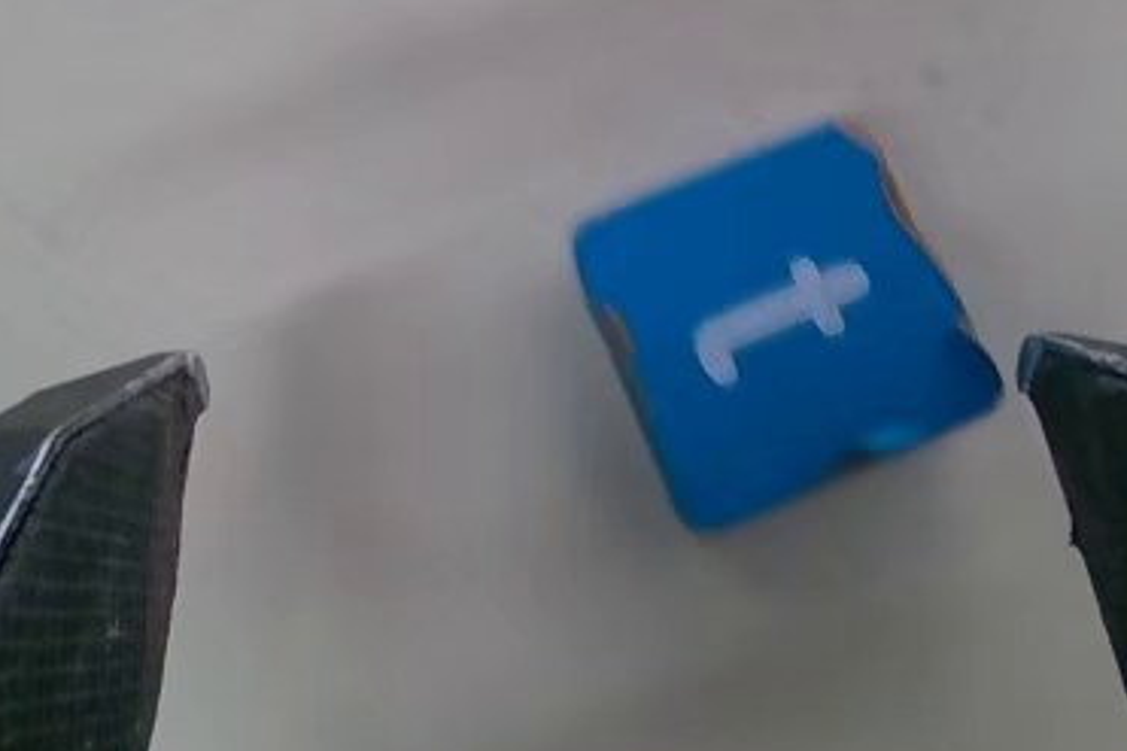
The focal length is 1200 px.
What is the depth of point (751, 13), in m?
0.126
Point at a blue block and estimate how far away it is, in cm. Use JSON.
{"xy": [788, 332], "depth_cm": 10.2}
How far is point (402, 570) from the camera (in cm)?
10.8
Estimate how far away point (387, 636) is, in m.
0.105
